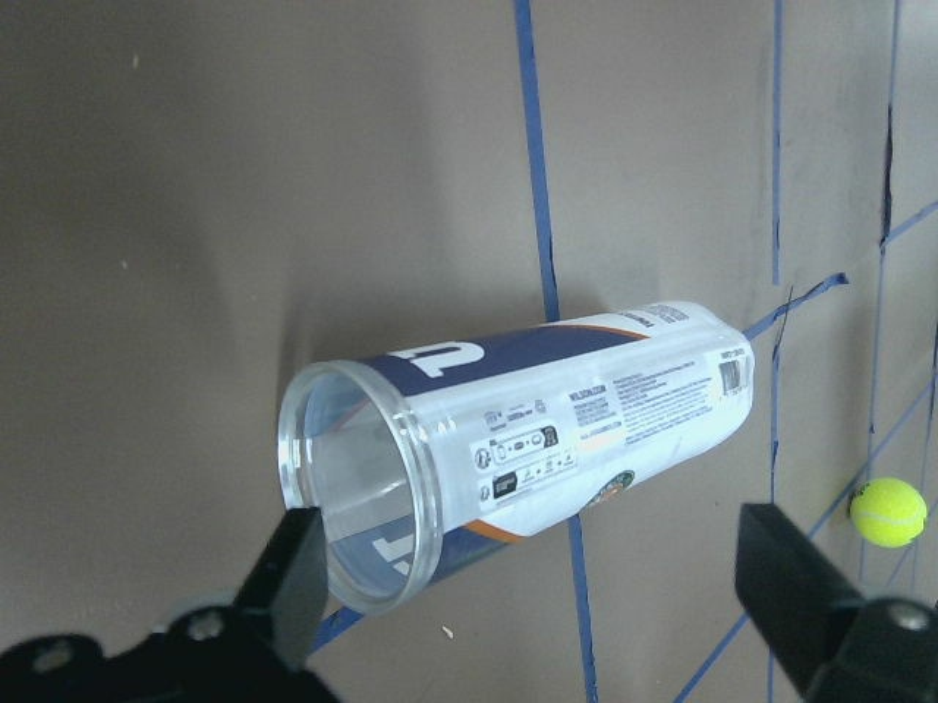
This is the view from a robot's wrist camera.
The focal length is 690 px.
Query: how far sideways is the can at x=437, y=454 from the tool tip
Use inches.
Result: It's 0.9 inches to the left.
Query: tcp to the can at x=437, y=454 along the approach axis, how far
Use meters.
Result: 0.030 meters ahead.
